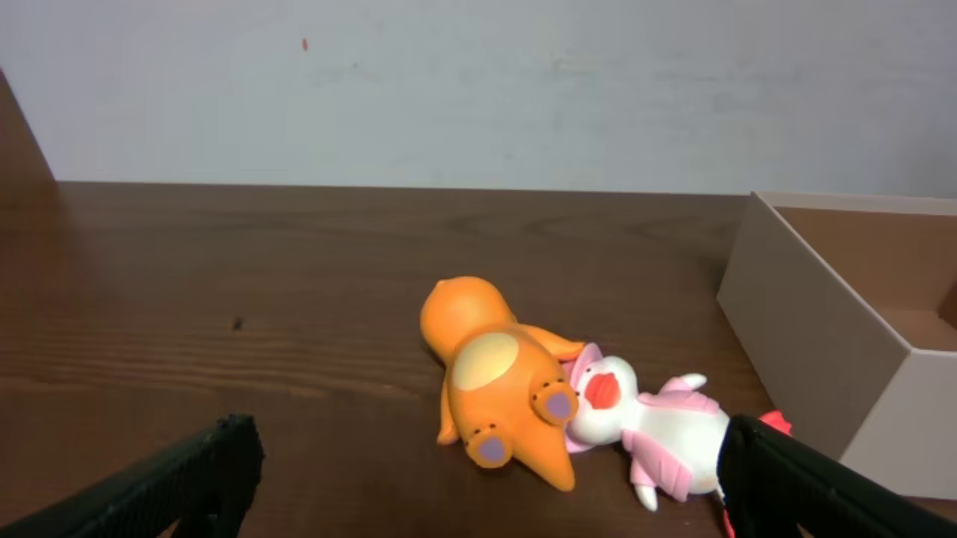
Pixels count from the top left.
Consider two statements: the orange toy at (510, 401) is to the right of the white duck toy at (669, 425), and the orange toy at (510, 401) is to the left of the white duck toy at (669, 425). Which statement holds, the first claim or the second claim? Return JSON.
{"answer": "the second claim"}
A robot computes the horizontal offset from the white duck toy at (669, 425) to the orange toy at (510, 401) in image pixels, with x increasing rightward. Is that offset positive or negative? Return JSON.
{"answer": "negative"}
